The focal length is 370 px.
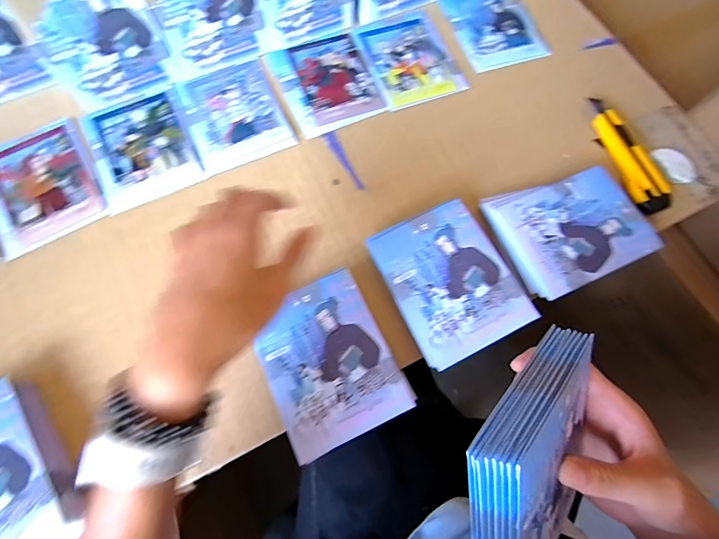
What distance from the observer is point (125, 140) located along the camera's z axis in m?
0.43

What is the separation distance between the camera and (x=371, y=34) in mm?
492

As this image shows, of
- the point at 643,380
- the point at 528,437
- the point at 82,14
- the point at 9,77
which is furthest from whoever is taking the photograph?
the point at 643,380

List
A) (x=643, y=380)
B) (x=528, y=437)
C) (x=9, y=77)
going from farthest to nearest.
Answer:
(x=643, y=380) → (x=9, y=77) → (x=528, y=437)

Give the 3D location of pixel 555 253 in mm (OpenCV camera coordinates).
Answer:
(198, -16, 375)

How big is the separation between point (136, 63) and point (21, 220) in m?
0.21

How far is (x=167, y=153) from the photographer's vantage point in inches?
16.86

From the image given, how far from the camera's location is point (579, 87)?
0.47 meters

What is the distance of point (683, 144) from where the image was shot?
44.5 cm

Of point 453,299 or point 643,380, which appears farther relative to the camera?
point 643,380

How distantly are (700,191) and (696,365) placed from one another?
0.934ft

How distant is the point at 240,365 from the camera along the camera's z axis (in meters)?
0.36

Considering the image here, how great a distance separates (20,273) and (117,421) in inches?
12.18

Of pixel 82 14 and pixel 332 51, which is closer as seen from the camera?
pixel 82 14

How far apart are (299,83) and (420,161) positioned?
0.18 m

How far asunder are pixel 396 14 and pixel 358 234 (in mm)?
322

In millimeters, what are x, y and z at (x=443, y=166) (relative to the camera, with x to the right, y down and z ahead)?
(100, -122, 440)

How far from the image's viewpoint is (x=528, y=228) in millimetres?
384

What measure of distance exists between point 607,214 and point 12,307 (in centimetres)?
61.9

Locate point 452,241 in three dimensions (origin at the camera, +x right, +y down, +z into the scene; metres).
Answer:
(0.094, -0.028, 0.376)

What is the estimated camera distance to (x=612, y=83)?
469 millimetres

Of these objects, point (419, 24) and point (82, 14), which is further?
point (419, 24)

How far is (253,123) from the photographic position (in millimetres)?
445
